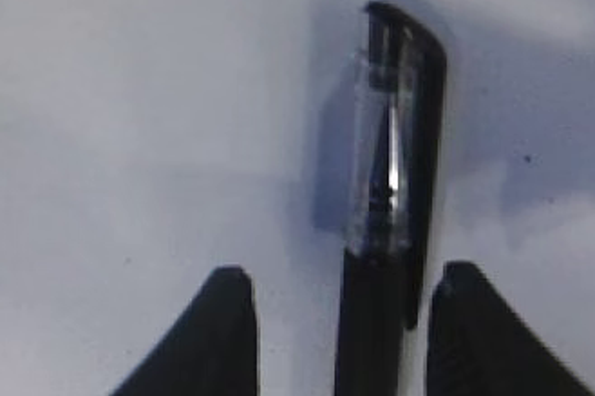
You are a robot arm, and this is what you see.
<question>How far apart are the jaw tips and the pen at <384, 230>? Answer in cm.</question>
<answer>approx 1.6 cm</answer>
